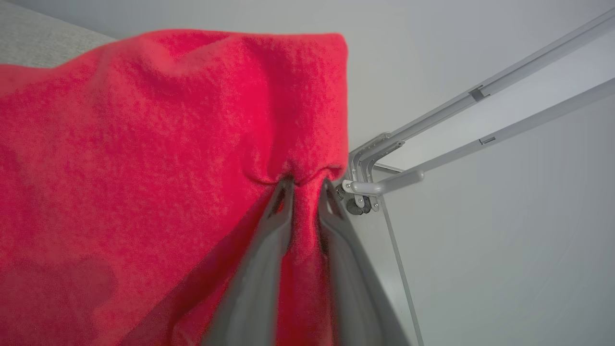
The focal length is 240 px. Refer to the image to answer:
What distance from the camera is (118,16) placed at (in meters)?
0.360

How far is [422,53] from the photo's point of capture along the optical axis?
1.672 feet

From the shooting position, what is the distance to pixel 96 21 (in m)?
0.362

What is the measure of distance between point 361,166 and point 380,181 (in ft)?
0.279

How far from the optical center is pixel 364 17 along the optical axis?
425mm

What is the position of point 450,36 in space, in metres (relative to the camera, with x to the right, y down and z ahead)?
(0.302, -0.278, 0.482)

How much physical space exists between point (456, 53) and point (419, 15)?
5.93 inches

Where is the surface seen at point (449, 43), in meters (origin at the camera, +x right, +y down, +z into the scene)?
(0.306, -0.271, 0.493)

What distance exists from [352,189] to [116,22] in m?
0.680

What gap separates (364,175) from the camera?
84.3 centimetres

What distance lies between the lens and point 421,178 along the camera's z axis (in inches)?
28.76

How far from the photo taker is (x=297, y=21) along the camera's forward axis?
0.416 metres

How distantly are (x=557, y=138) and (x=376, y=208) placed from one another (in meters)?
0.504

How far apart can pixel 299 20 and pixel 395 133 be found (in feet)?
1.475

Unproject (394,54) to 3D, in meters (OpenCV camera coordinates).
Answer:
(0.192, -0.250, 0.506)

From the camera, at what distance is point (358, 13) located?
41.6 centimetres

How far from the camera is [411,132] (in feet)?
2.359

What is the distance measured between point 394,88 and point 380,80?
0.175ft
